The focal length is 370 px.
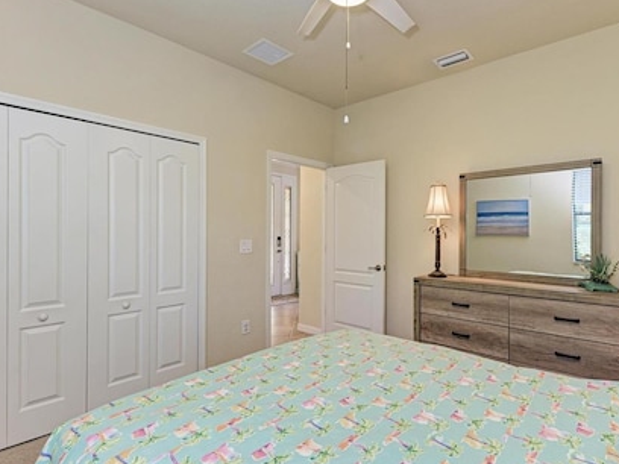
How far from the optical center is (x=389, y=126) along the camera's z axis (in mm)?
3885

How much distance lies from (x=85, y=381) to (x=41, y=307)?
589mm

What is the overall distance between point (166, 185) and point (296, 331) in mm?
2785

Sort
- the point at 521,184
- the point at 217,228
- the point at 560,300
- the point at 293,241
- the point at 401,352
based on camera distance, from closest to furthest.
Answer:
the point at 401,352 → the point at 560,300 → the point at 521,184 → the point at 217,228 → the point at 293,241

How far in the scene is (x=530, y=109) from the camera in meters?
2.86

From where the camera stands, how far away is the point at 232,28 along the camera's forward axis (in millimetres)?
2800

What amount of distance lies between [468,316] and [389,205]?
151 cm

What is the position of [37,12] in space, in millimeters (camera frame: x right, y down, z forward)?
(-1656, -1358, 2510)

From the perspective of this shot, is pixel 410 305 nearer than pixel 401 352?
No

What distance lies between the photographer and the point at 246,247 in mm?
3603

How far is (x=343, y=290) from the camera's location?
4.10 metres

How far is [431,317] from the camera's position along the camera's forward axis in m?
2.98

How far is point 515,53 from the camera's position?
9.51ft

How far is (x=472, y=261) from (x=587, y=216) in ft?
3.13

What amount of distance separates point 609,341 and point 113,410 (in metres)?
2.62

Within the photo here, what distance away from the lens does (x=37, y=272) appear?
2.53 metres

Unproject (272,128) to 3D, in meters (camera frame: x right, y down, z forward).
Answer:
(-0.34, -1.04, 3.78)

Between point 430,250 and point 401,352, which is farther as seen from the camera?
point 430,250

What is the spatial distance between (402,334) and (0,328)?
3071 millimetres

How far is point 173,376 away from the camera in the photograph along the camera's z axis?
10.3 ft

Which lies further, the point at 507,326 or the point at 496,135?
the point at 496,135

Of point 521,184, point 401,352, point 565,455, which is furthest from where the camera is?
point 521,184

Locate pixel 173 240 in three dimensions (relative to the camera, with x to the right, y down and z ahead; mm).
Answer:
(-1062, 67, 3139)
